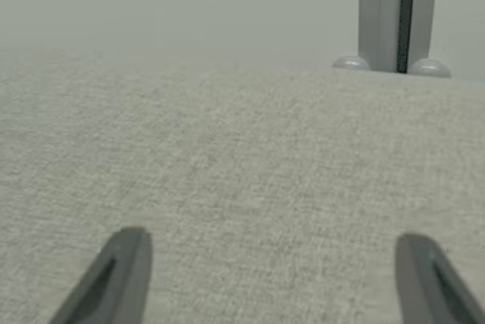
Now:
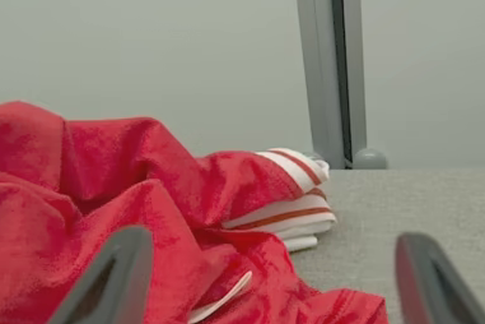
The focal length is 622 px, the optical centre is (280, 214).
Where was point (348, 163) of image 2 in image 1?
[402, 70]
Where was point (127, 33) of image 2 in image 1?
out of view
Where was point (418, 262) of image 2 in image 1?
on the gripper
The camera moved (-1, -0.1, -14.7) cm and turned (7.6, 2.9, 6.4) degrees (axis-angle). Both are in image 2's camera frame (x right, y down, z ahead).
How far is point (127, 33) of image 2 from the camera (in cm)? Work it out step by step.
Same point in image 1: out of view, so can't triangulate
Estimated depth ~ 70.6 cm
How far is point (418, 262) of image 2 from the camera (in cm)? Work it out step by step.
Same point in image 1: it moves with the camera, so can't triangulate
Estimated depth ~ 9.6 cm
